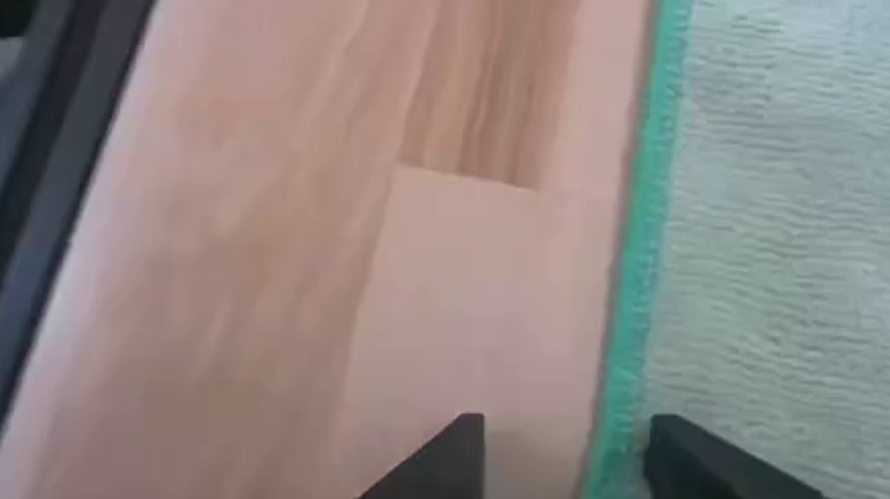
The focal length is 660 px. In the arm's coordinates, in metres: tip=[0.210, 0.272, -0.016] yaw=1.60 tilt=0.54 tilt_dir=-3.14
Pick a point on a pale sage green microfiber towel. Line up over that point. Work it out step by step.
Pale sage green microfiber towel: at (884, 290)
Spot straight below the gripper: (567, 440)
Error right in the image ≈ 0.058 m
Error up in the image ≈ 0.026 m
Image right, in the arm's axes = (cos(yaw), sin(yaw)) = (cos(1.60), sin(1.60)) = (-0.029, 1.000)
Image up, in the arm's axes = (-sin(yaw), cos(yaw)) = (-1.000, -0.029)
Move = error right × image right + error up × image up = 0.058 × (-0.029, 1.000) + 0.026 × (-1.000, -0.029) = (-0.028, 0.057) m
Goal = tip + move = (0.210, 0.272) + (-0.028, 0.057) = (0.182, 0.329) m
Distance to move = √((-0.028)² + 0.057²) = 0.064 m
Lined up already (within 0.02 m)? 0.064 ≥ 0.02, so no
